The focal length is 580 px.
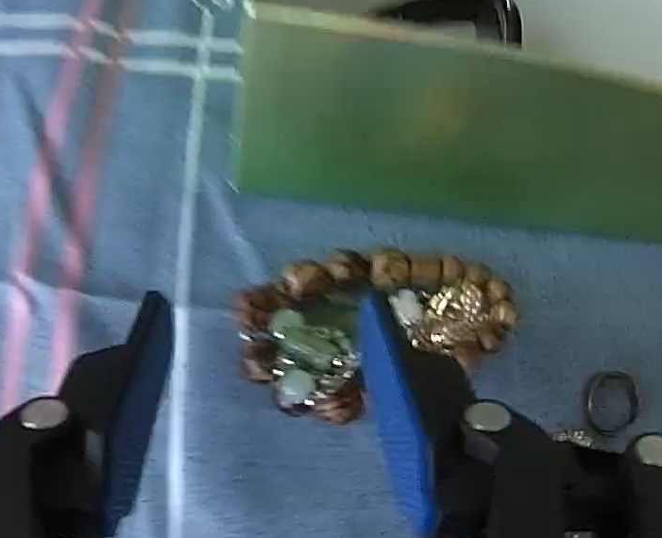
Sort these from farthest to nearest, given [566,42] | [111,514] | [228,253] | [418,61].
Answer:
1. [566,42]
2. [228,253]
3. [418,61]
4. [111,514]

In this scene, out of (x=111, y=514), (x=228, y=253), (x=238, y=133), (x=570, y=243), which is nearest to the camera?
(x=111, y=514)

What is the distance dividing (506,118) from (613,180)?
0.05 m

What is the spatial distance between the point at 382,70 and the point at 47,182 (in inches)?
4.24

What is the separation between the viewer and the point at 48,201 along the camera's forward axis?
0.16 m

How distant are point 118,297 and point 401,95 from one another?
9.2cm

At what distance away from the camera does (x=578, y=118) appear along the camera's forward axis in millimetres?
128

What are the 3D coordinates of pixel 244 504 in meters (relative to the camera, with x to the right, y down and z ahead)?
(-0.020, 0.061, 0.139)

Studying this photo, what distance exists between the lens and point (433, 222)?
0.18 metres

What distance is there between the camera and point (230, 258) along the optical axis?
0.536 feet

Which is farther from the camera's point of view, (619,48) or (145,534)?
(619,48)

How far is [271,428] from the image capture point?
0.484 feet

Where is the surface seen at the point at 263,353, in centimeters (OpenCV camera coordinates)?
(-1.7, 2.2, 14.7)

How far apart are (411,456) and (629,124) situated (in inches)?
3.91

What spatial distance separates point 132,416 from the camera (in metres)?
0.09

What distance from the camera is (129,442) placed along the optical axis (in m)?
0.08

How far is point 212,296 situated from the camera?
0.16m

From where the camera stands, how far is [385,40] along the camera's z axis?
109 mm

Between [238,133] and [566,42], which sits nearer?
[238,133]

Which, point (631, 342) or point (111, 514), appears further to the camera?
point (631, 342)

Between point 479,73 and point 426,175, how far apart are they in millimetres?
43

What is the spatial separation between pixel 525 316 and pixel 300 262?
72 millimetres

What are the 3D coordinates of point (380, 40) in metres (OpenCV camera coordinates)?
(0.010, -0.045, 0.109)
